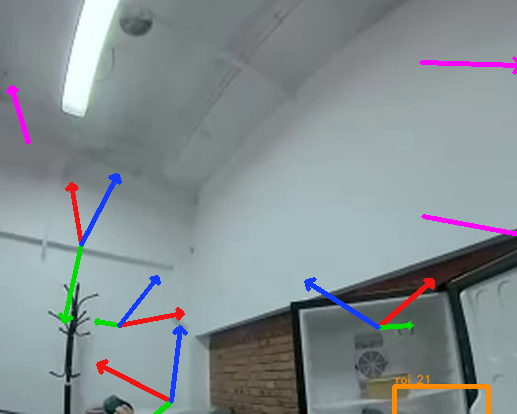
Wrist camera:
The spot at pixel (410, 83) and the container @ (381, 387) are 1.4 m apart.
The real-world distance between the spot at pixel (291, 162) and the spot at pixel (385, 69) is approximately 0.8 m.
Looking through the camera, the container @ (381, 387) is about 0.5 m away.
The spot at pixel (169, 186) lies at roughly 3.1 m from the camera.
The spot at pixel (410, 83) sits 1.3 m from the camera.
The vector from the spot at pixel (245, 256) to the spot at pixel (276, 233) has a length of 0.4 m.
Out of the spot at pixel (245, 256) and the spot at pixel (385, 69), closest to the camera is the spot at pixel (385, 69).
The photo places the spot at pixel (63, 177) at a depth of 2.4 m.
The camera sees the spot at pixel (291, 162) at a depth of 1.9 m.
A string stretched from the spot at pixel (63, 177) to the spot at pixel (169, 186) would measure 1.1 m.
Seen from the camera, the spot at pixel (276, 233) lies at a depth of 1.8 m.
